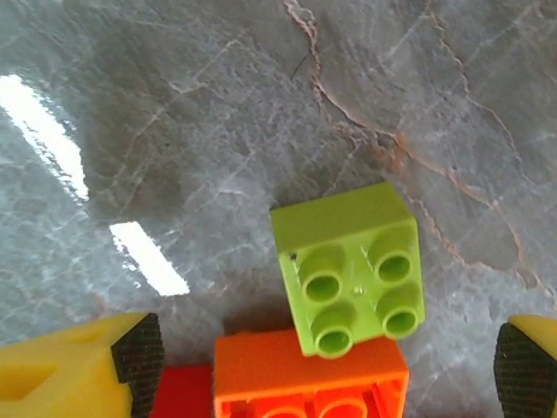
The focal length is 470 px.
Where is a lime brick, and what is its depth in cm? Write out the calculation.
Position in the image: (350, 269)
Edges: (336, 194), (371, 339)
Apparent size = sqrt((371 - 336)^2 + (339 - 194)^2) = 149 px
True size ≈ 3.6 cm
Distance = focal length * true size / apparent size = 470 * 3.6 / 149 = 11.4 cm
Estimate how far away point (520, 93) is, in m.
0.118
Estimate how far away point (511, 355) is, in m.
0.086
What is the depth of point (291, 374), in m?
0.115
